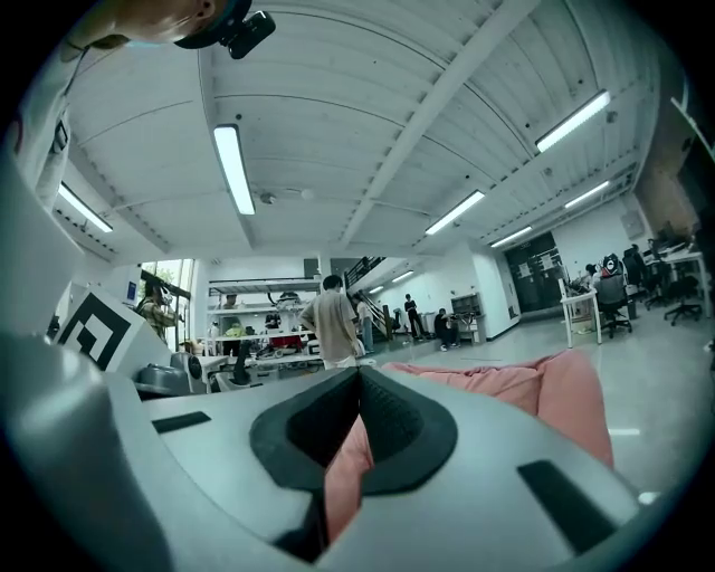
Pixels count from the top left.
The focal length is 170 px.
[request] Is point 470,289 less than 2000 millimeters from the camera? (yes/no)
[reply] no
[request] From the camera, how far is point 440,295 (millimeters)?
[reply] Maybe 4597 millimeters.
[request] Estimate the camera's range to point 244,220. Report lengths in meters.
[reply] The camera is 2.410 meters from point 244,220.
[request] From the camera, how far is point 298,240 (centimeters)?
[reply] Depth: 343.0 centimeters.
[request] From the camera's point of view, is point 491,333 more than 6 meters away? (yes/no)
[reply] no
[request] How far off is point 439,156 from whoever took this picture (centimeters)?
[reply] Maybe 181.6 centimeters.
